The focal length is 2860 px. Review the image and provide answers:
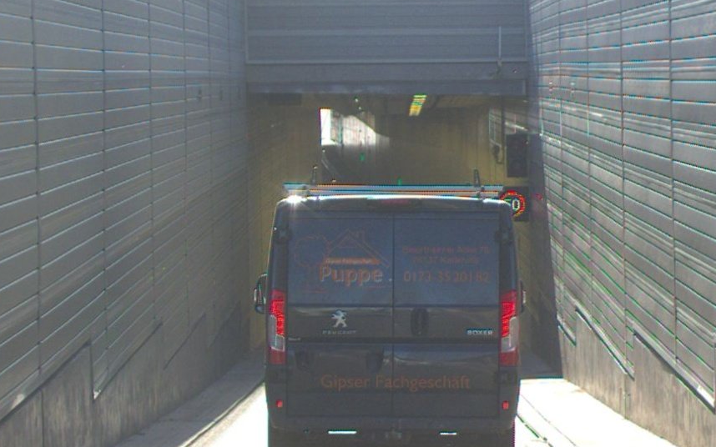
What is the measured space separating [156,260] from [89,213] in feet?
19.0

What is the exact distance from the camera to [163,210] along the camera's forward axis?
2772 cm

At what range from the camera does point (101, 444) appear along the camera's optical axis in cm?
2192

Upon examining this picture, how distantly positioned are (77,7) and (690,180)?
659 centimetres

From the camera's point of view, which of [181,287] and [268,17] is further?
[268,17]

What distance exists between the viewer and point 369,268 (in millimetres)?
21986

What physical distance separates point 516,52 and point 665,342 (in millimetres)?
21852

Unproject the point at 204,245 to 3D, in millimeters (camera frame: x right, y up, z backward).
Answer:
(-1779, -253, -33278)

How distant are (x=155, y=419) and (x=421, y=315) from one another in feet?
18.6

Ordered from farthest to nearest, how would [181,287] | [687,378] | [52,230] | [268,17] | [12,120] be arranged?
[268,17] → [181,287] → [687,378] → [52,230] → [12,120]

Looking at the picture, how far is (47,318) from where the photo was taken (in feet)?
61.4

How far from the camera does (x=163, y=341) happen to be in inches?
1079

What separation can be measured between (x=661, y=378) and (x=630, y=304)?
4.15m

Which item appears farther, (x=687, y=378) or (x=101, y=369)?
(x=687, y=378)

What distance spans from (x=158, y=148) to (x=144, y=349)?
103 inches

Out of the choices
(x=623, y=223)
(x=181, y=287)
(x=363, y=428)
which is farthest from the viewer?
(x=623, y=223)

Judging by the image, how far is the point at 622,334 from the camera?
33769 millimetres

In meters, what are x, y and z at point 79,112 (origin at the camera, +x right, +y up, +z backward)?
(-2.00, 0.80, -20.64)

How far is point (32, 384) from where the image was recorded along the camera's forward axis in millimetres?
17791

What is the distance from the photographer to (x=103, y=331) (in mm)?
22202

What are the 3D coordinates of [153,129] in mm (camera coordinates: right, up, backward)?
(-1902, 872, -26764)

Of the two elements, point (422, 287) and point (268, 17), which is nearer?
point (422, 287)

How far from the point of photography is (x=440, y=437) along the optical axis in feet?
71.7
